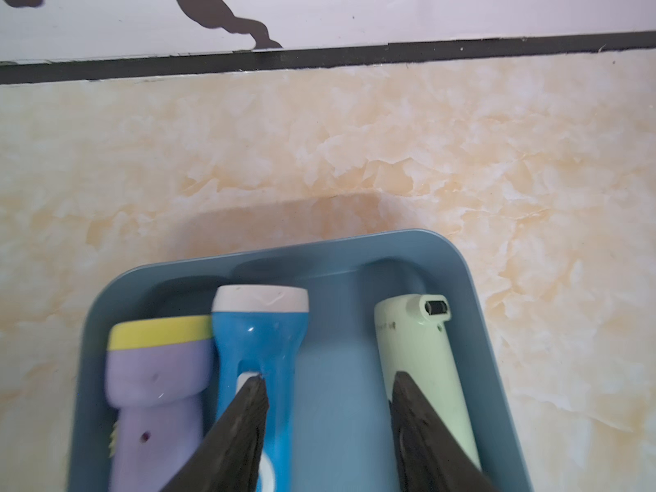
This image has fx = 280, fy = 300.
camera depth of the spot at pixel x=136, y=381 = 113 mm
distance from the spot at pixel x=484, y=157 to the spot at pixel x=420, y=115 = 56 mm
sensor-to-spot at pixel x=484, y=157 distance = 203 mm
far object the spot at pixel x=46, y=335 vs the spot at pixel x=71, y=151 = the spot at pixel x=71, y=151
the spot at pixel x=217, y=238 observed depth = 177 mm
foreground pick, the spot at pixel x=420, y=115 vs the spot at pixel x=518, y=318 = the spot at pixel x=518, y=318
